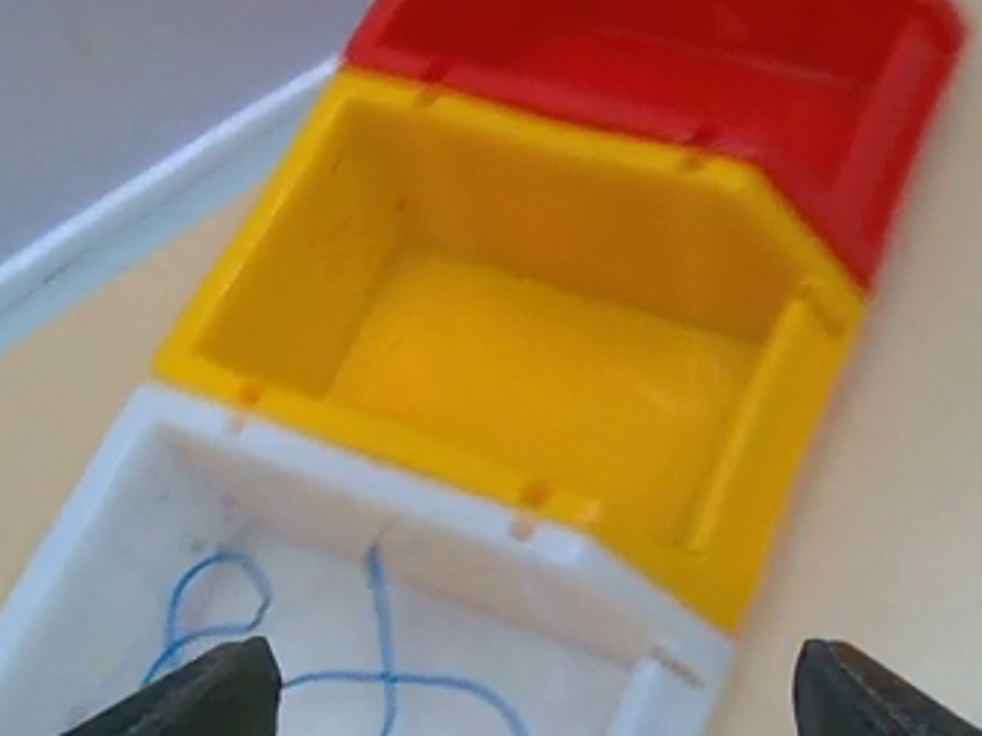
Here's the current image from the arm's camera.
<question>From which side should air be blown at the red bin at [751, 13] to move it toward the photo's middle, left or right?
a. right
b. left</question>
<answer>a.</answer>
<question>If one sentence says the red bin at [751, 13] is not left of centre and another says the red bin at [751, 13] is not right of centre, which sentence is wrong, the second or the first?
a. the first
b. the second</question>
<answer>b.</answer>
